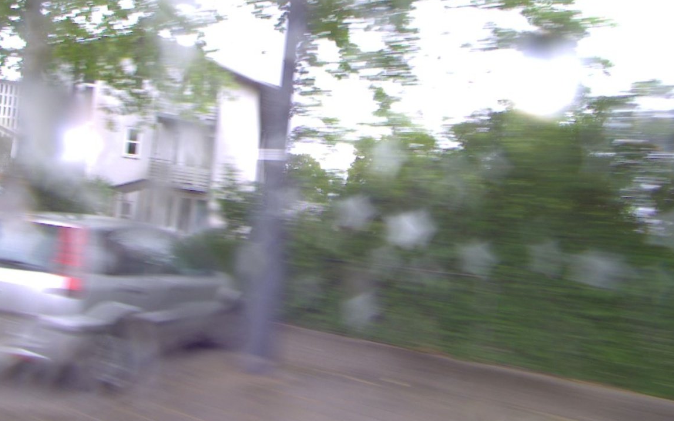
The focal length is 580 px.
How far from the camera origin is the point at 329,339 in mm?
9387

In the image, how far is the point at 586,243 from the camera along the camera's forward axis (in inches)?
326

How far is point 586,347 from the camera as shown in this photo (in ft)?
26.3

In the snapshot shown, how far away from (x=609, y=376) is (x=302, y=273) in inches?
204

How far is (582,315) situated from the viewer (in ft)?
26.3

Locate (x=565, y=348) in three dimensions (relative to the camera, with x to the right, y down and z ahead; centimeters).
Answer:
(322, 188, 815)

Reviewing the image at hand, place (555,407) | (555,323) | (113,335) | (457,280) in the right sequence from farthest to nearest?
(457,280) > (555,323) > (555,407) > (113,335)

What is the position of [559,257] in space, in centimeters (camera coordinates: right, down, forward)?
(318, 66, 836)

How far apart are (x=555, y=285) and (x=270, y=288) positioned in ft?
14.2

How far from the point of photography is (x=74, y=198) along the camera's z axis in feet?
52.8

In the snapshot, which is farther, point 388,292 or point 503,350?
point 388,292

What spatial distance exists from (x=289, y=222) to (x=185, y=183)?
19.7 m

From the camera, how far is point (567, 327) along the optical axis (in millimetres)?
8161

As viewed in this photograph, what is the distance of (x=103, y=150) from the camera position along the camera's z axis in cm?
2631

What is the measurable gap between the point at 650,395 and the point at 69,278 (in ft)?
23.2

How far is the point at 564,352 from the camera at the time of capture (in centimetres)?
815

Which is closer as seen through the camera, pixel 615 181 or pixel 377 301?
pixel 615 181

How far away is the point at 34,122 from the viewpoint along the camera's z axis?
9.09 metres

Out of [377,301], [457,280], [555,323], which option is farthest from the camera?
[377,301]

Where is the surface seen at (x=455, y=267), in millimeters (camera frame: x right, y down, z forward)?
(1871, 874, 9189)

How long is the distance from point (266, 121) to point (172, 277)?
1.92 m

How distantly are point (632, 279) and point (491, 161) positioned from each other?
2.55 metres

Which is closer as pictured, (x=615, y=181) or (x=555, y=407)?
(x=555, y=407)
